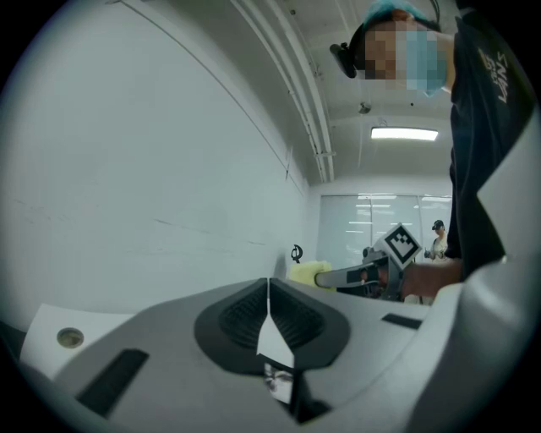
### What's the depth to the spot at pixel x=308, y=250 in metres?
~2.43 m

### How much distance separates the camera from the spot at pixel x=323, y=167 in metres?
~2.26 m

### What distance separates the spot at pixel x=287, y=189 from the camera in metres?
~1.76 m

### Would you say the spot at pixel x=334, y=186 lies more than 6 m from where the camera is? (Y/N)
N

### Please compute the straight-line distance between the spot at pixel x=315, y=140 and the spot at pixel x=323, y=167. In metres, please.
~0.68 m

### please estimate depth for the spot at pixel x=278, y=112
In metres, please.
~1.53 m

